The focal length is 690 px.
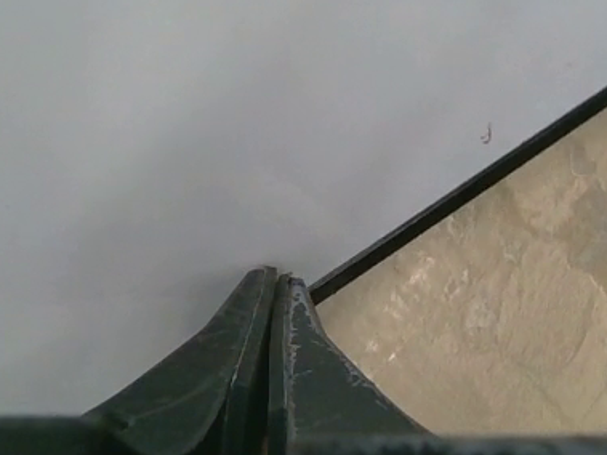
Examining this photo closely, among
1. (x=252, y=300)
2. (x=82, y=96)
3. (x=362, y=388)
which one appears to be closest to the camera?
(x=362, y=388)

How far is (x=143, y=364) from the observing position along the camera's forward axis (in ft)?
0.60

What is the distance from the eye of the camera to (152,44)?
0.18 metres

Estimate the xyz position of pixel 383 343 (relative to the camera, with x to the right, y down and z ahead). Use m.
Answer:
(0.022, 0.031, 0.188)

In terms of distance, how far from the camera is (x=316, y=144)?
0.608ft

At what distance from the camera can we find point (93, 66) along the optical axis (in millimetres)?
174

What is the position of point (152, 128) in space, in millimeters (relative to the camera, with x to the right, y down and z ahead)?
(-39, -26, 178)

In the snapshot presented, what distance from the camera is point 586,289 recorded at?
19.8 centimetres

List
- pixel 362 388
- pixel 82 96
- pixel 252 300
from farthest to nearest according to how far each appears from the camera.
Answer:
pixel 82 96, pixel 252 300, pixel 362 388

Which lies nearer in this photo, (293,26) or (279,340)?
(279,340)

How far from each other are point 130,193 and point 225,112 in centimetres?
3.2

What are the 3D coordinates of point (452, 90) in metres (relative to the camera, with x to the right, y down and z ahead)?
(0.042, -0.039, 0.191)

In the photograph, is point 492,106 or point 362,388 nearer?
point 362,388

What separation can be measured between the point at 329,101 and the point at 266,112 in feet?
0.06

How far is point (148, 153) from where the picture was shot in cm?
17.8

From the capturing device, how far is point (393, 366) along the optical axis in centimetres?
18.9

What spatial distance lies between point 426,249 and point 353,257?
2.1cm

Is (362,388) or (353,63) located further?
(353,63)

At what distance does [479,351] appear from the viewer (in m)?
0.19

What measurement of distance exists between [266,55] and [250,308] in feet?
0.27

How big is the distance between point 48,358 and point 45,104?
65mm

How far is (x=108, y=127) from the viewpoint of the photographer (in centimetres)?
17.6
